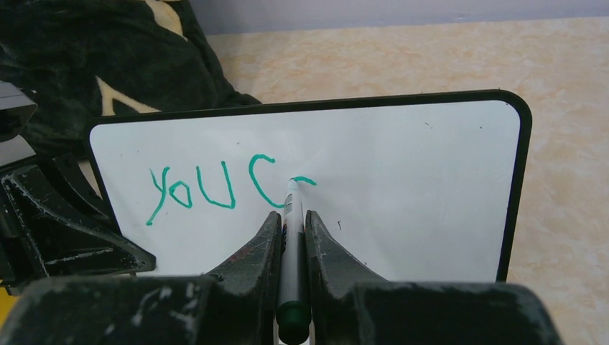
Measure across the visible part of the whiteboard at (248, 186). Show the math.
Physical size ≈ 29.9 cm
Endpoints: (100, 186), (521, 186)
Size in pixels = 521 - 100 = 421 px
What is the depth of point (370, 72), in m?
0.483
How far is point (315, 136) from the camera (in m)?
0.196
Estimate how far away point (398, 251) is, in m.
0.215
